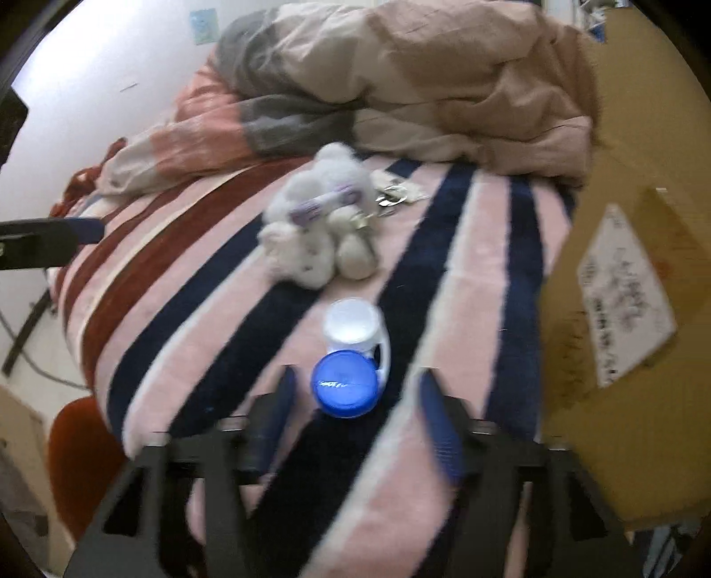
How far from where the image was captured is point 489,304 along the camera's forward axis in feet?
0.49

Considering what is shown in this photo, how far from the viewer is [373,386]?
4.43 inches

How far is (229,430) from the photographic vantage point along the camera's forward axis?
0.07 meters

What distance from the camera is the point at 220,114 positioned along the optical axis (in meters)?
0.28

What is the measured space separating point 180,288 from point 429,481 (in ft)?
0.66

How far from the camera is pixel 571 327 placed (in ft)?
0.31

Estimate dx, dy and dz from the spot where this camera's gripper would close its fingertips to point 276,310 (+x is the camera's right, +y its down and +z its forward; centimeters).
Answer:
(-4.9, -3.2, 3.2)

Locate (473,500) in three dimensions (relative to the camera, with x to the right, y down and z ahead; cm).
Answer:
(2.9, 4.8, 4.9)

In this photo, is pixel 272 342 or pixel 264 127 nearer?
pixel 272 342

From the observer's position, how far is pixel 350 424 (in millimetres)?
116

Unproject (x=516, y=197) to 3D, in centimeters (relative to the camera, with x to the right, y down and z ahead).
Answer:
(16.7, -11.0, 23.3)

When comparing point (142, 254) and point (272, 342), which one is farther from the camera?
point (142, 254)

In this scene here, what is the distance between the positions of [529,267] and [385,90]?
26.4cm

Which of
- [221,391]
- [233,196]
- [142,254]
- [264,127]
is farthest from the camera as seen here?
[264,127]

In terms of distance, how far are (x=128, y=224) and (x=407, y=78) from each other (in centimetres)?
40.5

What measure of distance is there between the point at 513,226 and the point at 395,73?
8.53 inches

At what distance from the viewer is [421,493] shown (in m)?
0.09

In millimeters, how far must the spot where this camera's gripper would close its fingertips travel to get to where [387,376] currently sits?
15

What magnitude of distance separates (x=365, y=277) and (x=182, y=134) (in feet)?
1.14

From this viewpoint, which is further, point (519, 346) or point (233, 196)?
point (233, 196)

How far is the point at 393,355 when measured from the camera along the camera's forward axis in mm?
137

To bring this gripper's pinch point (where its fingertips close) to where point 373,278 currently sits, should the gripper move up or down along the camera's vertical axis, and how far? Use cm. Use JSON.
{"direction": "up", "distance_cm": 5.2}

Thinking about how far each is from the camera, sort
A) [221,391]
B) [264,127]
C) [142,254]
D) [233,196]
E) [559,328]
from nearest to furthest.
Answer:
[559,328], [221,391], [142,254], [233,196], [264,127]

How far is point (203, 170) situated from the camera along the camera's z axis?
313mm

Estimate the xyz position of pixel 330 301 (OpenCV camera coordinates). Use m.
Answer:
(-0.014, -0.001, 0.163)

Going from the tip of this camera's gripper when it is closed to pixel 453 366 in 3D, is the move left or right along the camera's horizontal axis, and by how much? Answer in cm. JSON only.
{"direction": "right", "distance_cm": 4.9}

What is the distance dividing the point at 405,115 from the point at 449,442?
1.158ft
